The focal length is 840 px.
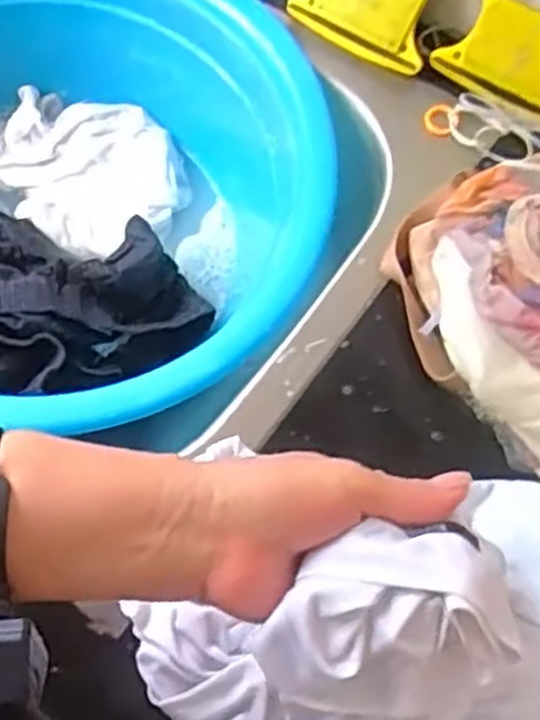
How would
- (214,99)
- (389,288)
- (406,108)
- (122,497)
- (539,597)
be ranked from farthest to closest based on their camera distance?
(214,99) > (406,108) > (389,288) > (539,597) > (122,497)

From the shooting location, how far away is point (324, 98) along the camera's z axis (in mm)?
656

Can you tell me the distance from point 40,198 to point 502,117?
0.398 m

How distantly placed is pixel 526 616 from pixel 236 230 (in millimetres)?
425

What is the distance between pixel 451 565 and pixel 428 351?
8.17 inches

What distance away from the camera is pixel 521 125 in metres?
0.630

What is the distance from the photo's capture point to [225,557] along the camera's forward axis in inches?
13.34

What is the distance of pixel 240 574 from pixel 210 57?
514mm

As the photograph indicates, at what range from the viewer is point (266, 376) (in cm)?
54.2

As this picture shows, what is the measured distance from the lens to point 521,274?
1.526 feet

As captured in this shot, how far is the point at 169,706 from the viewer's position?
0.440m

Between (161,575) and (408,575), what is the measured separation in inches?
3.86

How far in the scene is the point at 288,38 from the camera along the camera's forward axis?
66.0 centimetres

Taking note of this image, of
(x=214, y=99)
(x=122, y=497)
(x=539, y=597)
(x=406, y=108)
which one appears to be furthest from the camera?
(x=214, y=99)

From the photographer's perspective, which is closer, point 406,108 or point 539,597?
point 539,597

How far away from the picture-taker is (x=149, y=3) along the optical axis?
27.72 inches

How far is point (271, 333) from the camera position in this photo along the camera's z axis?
1.825ft

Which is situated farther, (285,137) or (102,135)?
(102,135)

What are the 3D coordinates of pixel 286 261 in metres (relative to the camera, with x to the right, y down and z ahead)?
(0.011, -0.070, 0.594)

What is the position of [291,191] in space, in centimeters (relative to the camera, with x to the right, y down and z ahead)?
(1.5, -13.0, 65.0)

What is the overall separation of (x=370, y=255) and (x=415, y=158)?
0.098 m

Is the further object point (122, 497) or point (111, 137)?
point (111, 137)

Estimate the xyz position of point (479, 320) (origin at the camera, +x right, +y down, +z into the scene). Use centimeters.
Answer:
(11.4, -2.2, 48.1)
